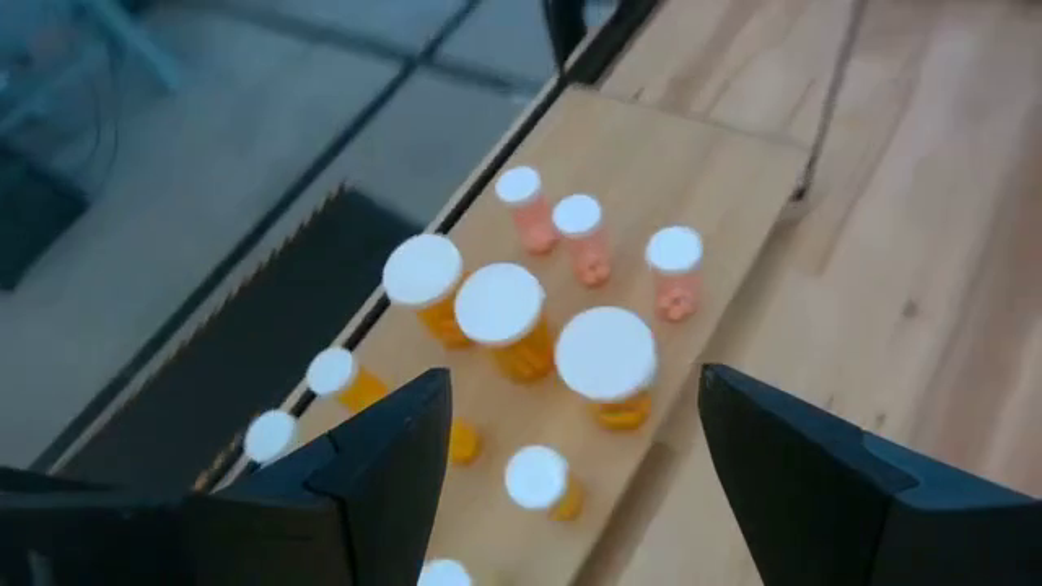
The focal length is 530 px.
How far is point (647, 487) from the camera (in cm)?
31.5
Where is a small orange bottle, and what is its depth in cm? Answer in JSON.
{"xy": [671, 253], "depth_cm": 26.6}
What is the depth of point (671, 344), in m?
0.31
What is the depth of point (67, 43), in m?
2.40
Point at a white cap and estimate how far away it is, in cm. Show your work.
Pixel: (606, 358)
Edge pixels: (556, 354), (655, 354)
Size in the image = 655 - 556 = 99 px
Physical size ≈ 4.5 cm
Depth = focal length × physical size / size in the image = 530 × 4.5 / 99 = 24.1 cm
